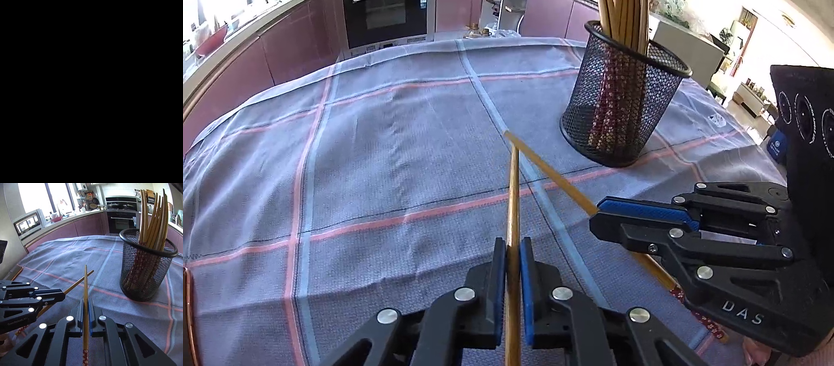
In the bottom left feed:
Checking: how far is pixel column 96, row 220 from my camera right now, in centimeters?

I'd estimate 165.7 centimeters.

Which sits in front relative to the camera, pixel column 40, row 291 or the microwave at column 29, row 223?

Pixel column 40, row 291.

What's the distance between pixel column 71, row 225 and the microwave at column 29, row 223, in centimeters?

About 53.1 centimeters apart.

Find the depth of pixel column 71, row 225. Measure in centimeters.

Roughly 96.7 centimeters.

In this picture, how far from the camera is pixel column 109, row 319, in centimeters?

That's 7.5 centimeters.

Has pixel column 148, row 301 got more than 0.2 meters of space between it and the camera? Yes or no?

no

